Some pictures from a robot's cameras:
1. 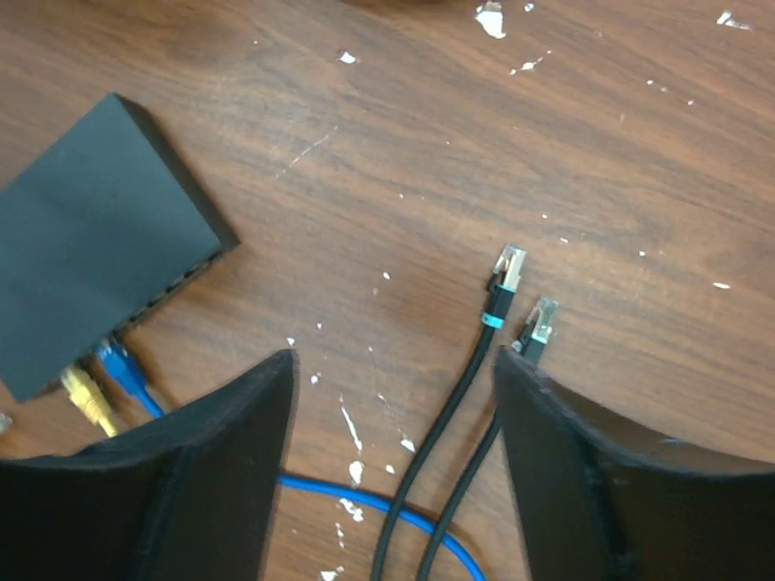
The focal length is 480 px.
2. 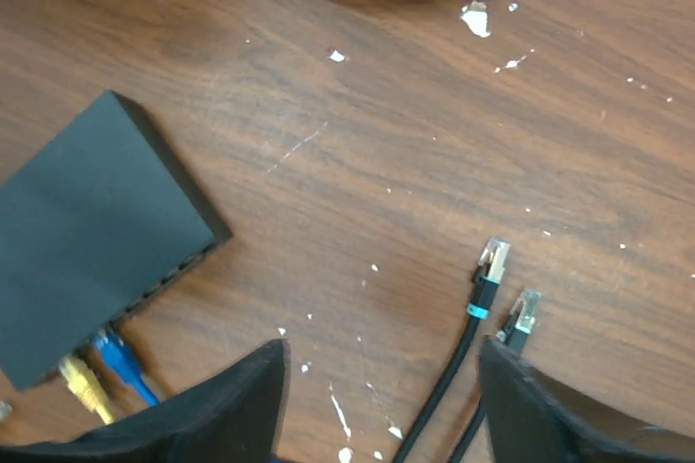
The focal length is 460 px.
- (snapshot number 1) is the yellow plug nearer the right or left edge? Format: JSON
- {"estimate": "left"}
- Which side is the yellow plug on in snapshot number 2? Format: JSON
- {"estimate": "left"}
